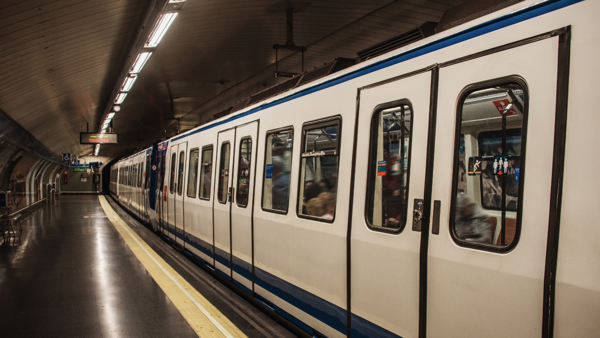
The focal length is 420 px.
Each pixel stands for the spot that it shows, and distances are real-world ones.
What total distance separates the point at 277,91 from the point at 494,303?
379 cm

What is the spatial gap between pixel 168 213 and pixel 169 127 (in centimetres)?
1803

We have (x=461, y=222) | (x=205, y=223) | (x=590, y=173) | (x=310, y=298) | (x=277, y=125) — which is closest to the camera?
(x=590, y=173)

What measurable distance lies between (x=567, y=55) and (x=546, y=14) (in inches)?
10.0

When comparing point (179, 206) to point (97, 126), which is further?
point (97, 126)

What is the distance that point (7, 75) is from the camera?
928cm

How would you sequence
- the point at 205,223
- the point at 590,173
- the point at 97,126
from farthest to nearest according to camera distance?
the point at 97,126 → the point at 205,223 → the point at 590,173

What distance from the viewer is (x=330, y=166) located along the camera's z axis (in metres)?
3.77

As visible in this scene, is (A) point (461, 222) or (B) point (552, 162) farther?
(A) point (461, 222)

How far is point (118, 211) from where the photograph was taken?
2138cm

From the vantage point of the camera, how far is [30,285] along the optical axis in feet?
21.2

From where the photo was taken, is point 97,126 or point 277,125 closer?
point 277,125

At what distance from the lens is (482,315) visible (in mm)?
2260

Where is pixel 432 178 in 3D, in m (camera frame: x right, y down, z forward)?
(0.84, 0.06, 2.64)

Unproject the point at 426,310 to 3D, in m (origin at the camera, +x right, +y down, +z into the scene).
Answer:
(0.80, 0.89, 2.62)

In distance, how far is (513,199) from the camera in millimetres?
2227

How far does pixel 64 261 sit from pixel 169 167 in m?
3.19

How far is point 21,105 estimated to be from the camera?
12500 mm

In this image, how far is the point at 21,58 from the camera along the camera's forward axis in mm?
8664

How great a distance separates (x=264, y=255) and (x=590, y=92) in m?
3.76

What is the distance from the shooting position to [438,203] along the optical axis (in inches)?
102

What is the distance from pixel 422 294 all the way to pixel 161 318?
337 cm

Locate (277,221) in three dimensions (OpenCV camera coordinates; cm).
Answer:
(-24, 57, 459)
